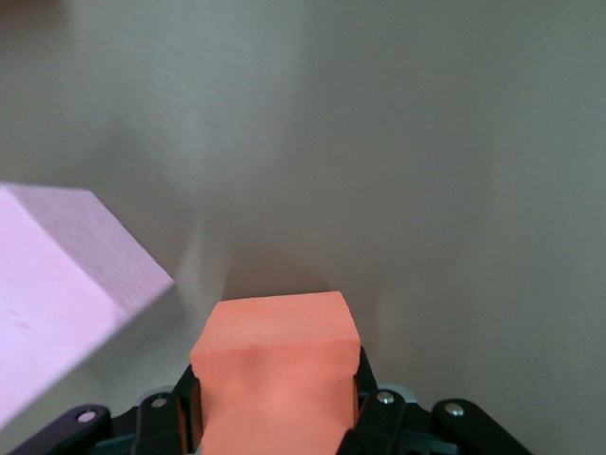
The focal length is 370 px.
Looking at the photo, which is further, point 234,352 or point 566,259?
point 566,259

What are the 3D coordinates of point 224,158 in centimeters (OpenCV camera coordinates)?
(-3.9, -3.4, 18.1)

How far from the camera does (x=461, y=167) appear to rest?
0.189 m

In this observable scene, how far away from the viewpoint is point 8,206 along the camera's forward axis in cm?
12.0

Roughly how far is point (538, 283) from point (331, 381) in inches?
5.48

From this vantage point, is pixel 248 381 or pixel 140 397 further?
pixel 140 397

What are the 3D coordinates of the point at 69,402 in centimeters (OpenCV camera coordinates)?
(-11.7, 8.7, 18.3)

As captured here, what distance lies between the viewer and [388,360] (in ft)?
0.633

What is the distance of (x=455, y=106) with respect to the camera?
187 mm

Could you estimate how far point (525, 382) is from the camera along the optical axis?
0.199 m

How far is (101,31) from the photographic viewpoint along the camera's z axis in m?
0.174

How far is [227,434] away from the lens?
12.4cm

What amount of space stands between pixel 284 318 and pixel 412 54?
143 millimetres

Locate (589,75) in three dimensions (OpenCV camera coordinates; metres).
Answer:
(0.151, -0.080, 0.191)

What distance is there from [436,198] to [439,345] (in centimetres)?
7.8

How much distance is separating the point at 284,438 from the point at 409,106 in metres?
0.159

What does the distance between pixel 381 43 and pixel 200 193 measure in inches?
4.62

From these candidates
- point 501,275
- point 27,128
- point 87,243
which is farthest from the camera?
point 501,275

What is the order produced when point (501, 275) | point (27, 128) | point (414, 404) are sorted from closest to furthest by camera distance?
point (414, 404) → point (27, 128) → point (501, 275)

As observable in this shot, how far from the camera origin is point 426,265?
0.191 meters

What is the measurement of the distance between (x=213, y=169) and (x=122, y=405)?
0.419ft

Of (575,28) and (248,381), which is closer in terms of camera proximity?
(248,381)

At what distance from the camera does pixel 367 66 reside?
183 millimetres
